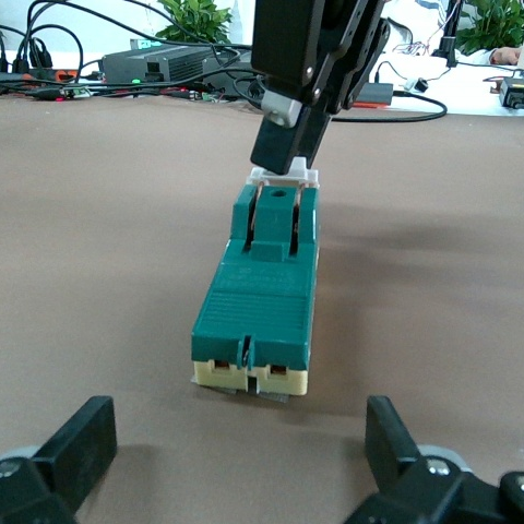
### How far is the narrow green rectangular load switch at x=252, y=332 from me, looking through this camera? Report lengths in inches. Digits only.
6.2

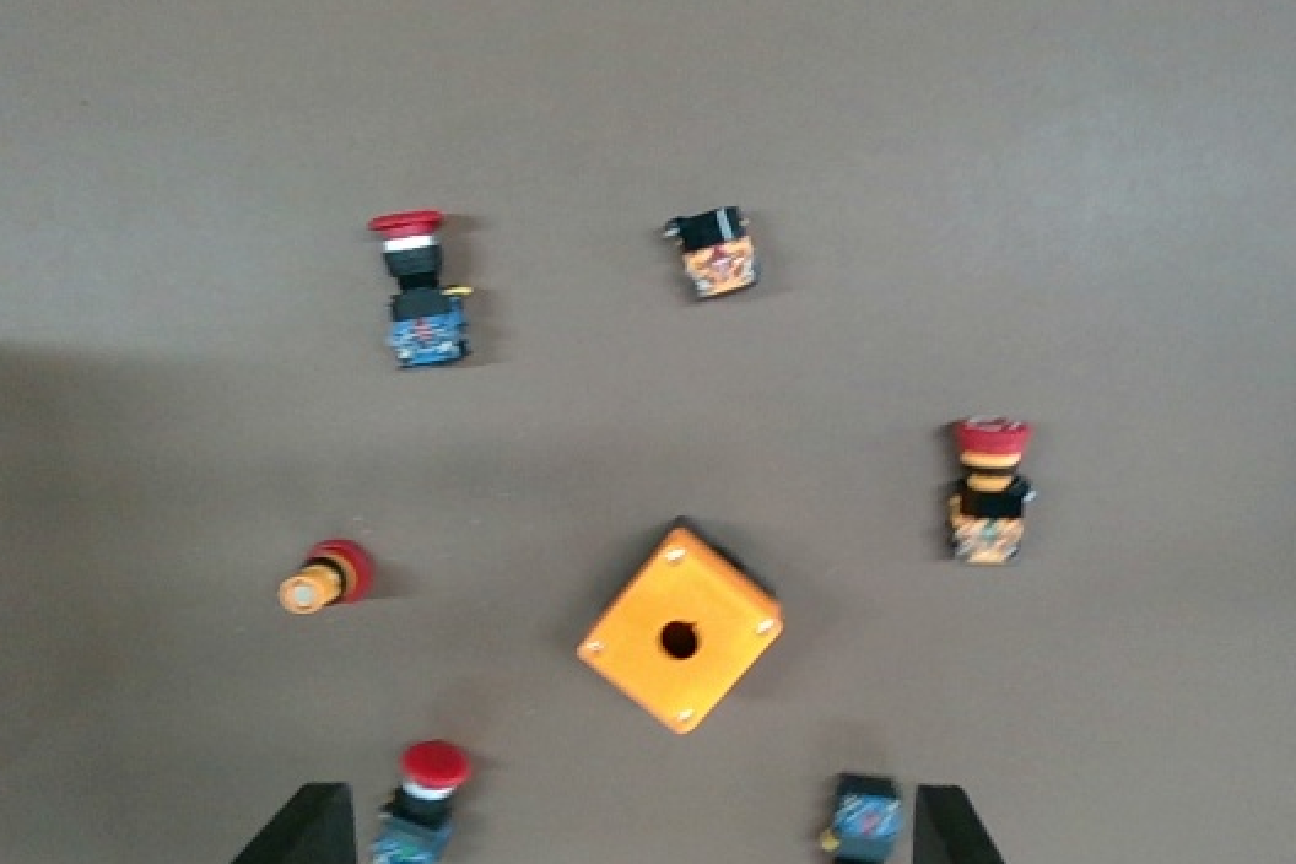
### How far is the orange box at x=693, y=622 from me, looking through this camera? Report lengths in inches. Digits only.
18.8

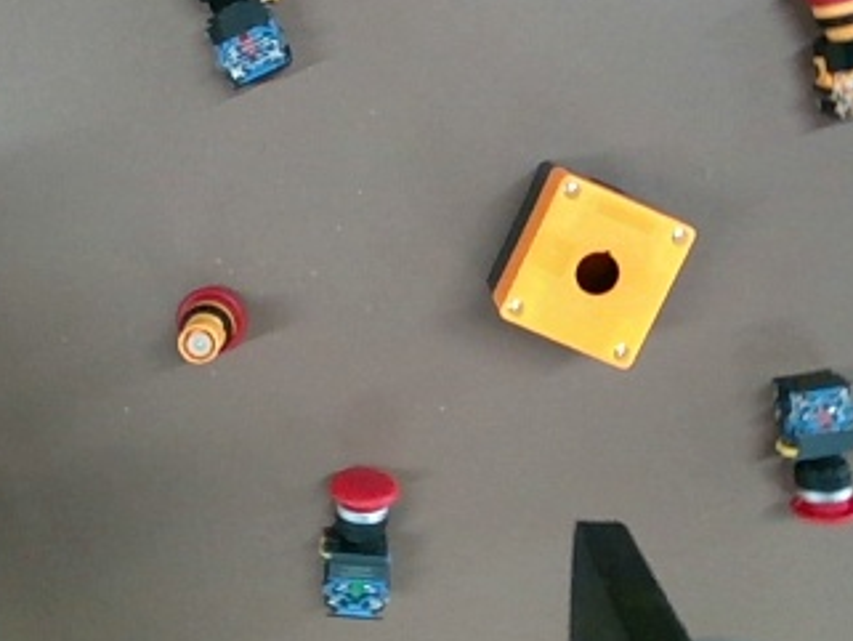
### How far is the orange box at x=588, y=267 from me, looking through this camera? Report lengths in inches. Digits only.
20.0

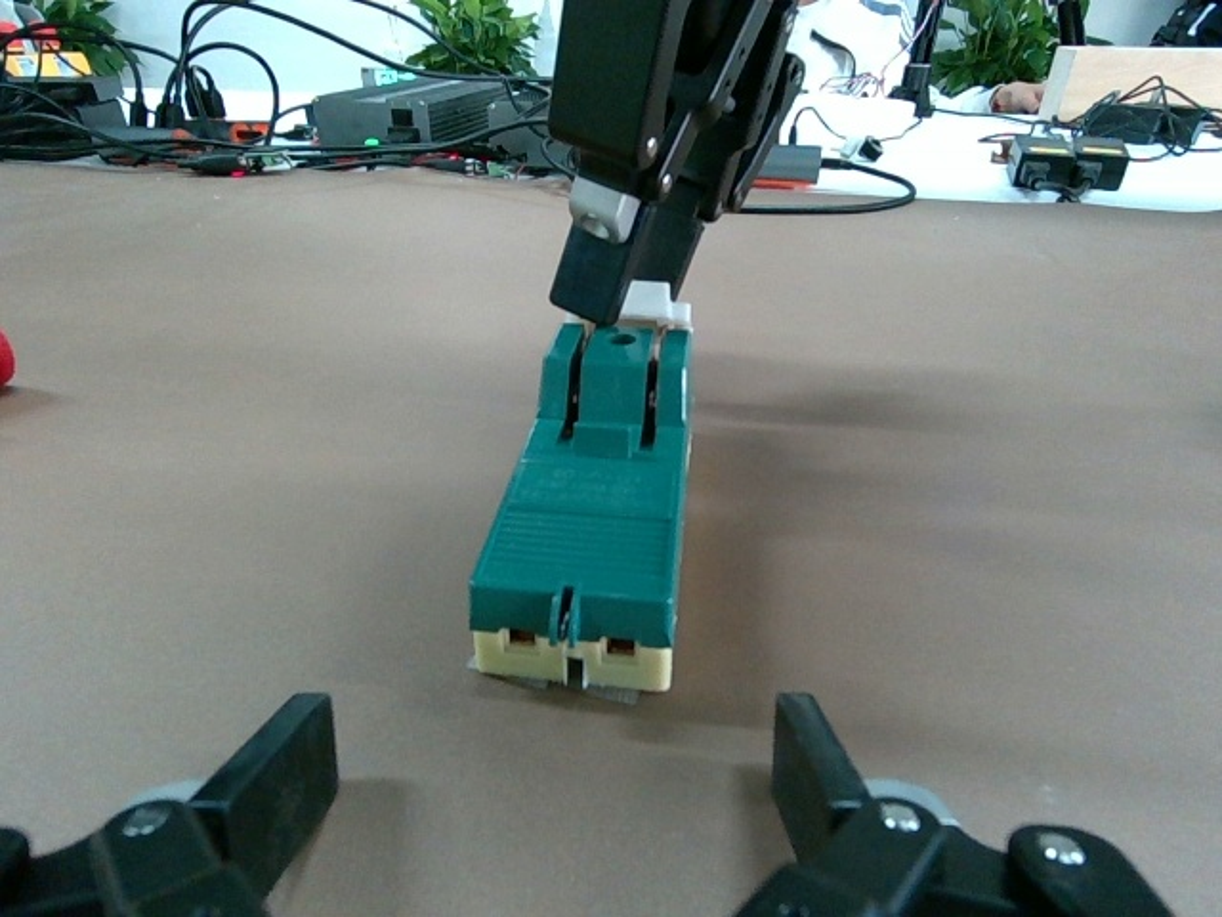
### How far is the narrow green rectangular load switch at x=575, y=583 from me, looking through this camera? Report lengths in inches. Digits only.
6.1

